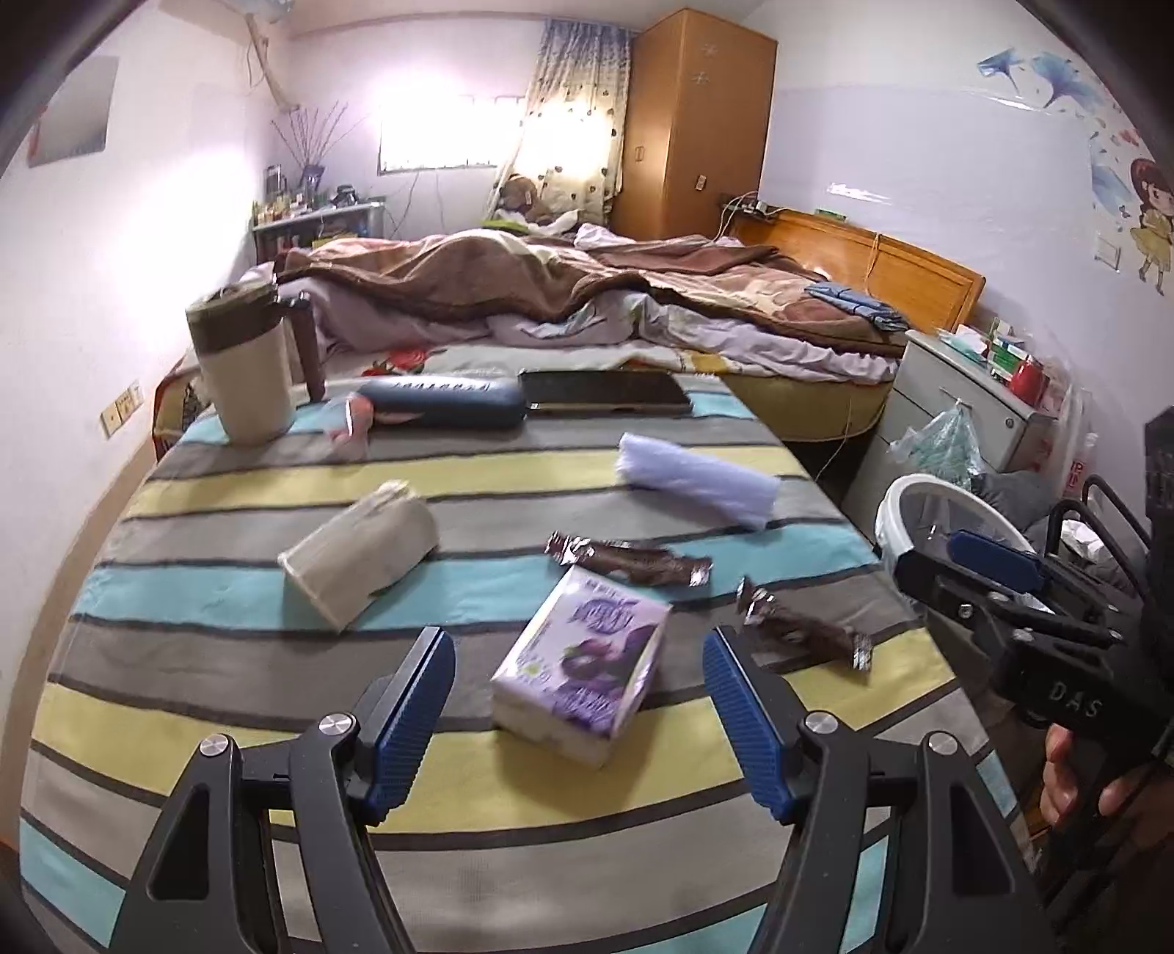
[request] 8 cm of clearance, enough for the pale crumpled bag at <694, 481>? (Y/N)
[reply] Y
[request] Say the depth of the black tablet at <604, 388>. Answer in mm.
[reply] The depth is 410 mm.
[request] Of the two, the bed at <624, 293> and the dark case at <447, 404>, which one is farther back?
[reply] The bed is more distant.
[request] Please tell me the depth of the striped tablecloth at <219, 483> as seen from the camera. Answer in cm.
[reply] The camera is 26.6 cm from the striped tablecloth at <219, 483>.
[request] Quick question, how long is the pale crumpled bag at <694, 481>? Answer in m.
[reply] 0.110 m.
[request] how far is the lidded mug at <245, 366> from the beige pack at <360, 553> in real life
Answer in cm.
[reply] Approximately 21.5 cm.
